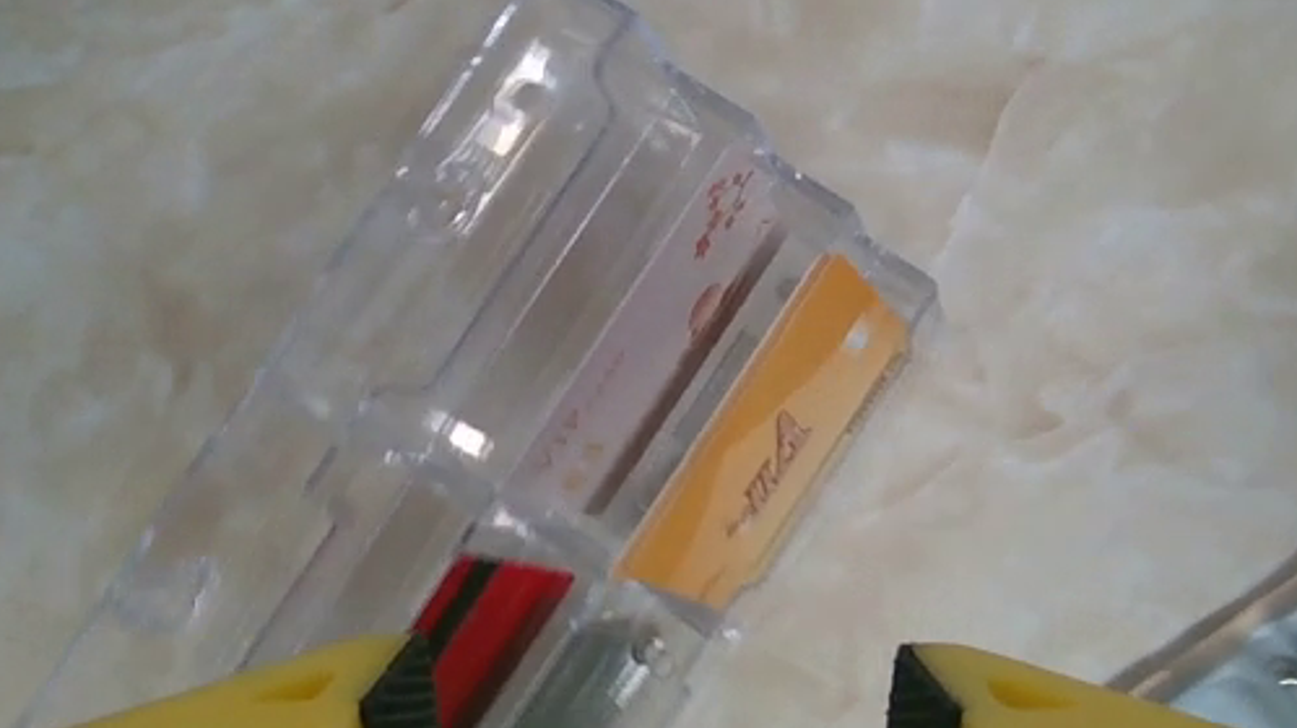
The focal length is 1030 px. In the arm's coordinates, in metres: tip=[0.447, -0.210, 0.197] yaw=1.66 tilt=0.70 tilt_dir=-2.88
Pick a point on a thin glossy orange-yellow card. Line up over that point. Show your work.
Thin glossy orange-yellow card: at (713, 529)
Going straight down, the gripper lands at: (756, 605)
Offset right in the image ≈ -0.008 m
Offset up in the image ≈ 0.019 m
Image right, in the arm's axes = (cos(yaw), sin(yaw)) = (cos(1.66), sin(1.66)) = (-0.089, 0.996)
Image up, in the arm's axes = (-sin(yaw), cos(yaw)) = (-0.996, -0.089)
Move = offset right × image right + offset up × image up = -0.008 × (-0.089, 0.996) + 0.019 × (-0.996, -0.089) = (-0.018, -0.010) m
Goal = tip + move = (0.447, -0.210) + (-0.018, -0.010) = (0.429, -0.220) m
Distance to move = √((-0.018)² + (-0.010)²) = 0.021 m
Lined up already (within 0.02 m)? 0.021 ≥ 0.02, so no
